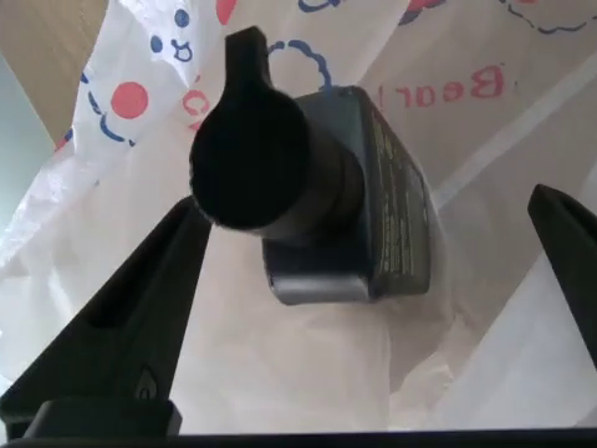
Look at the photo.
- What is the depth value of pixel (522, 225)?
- ~166 millimetres.
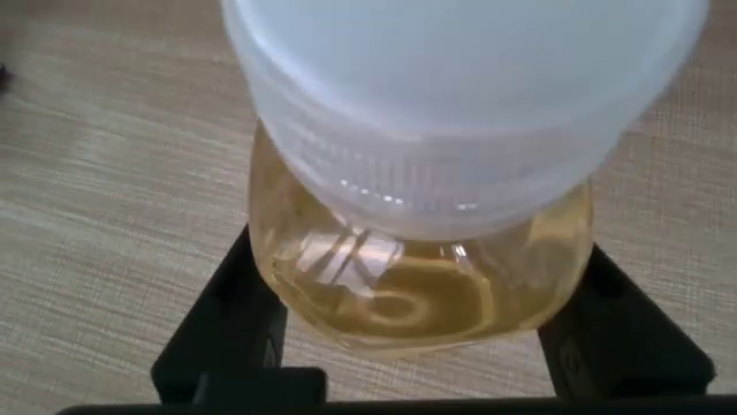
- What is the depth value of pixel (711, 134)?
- ~217 millimetres.
